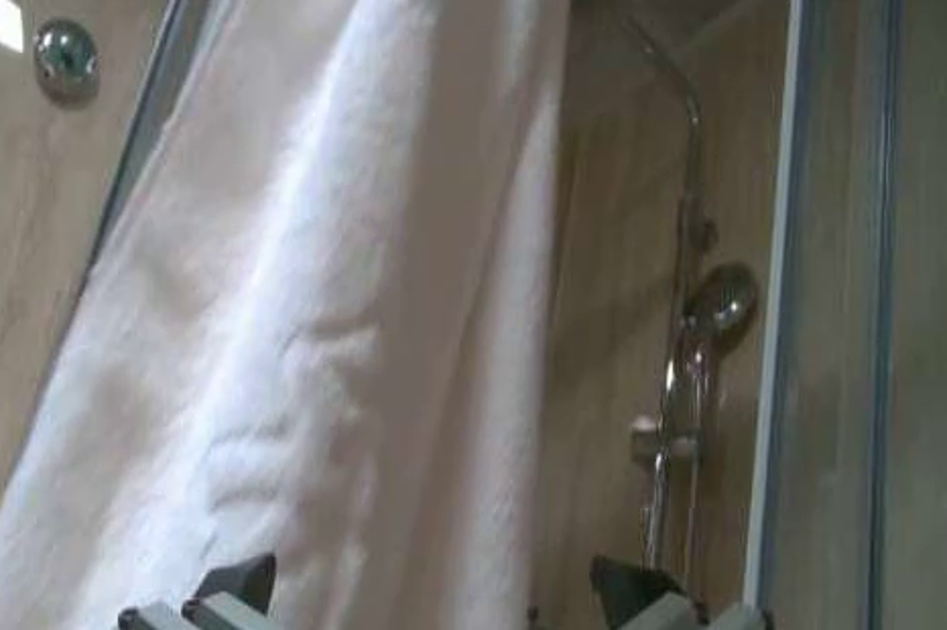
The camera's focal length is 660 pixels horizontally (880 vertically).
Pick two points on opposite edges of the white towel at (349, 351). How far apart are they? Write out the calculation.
Actual span ≈ 21.8 cm
Opposite edges: (72, 327), (539, 369)
Span in the image = √((539 − 72)² + (369 − 327)²) = 469 px
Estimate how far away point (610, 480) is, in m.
1.055
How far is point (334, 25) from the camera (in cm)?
33.2
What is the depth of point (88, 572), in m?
0.243
